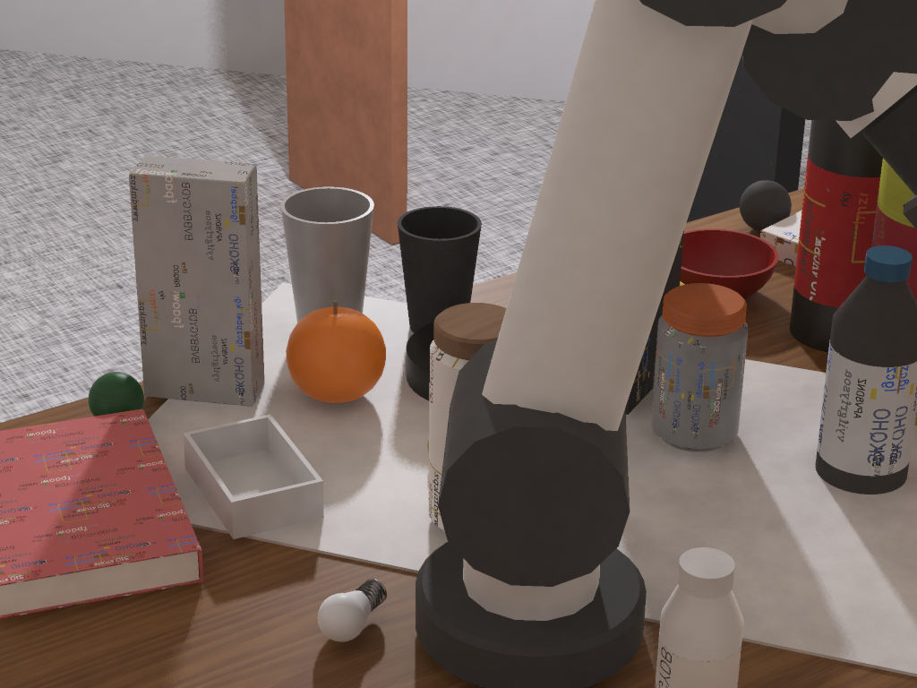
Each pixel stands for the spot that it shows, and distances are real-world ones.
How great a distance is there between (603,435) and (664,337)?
0.284 m

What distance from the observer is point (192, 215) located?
4.432 ft

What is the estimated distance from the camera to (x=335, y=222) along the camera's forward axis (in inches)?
57.22

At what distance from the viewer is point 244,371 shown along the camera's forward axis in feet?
4.602

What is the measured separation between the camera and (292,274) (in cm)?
149.5

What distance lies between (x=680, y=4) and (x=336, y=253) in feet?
1.905

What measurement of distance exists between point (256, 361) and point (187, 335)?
0.181ft

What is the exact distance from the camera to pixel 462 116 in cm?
438.6

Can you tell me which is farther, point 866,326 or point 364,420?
point 364,420

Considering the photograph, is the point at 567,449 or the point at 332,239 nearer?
the point at 567,449

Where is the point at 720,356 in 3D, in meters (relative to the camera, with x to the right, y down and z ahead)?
(0.181, 0.008, 1.327)

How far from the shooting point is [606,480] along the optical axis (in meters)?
1.057

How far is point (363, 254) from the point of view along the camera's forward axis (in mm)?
1484

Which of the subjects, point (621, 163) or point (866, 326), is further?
point (866, 326)

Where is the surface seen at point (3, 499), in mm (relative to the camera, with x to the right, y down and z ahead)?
(-298, 102, 1252)

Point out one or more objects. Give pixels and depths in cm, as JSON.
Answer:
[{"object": "bottle", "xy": [701, 624], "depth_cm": 103.0}, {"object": "ball", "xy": [765, 204], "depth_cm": 168.6}]

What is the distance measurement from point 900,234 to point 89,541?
23.53 inches

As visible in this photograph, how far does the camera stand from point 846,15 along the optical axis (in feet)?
3.368
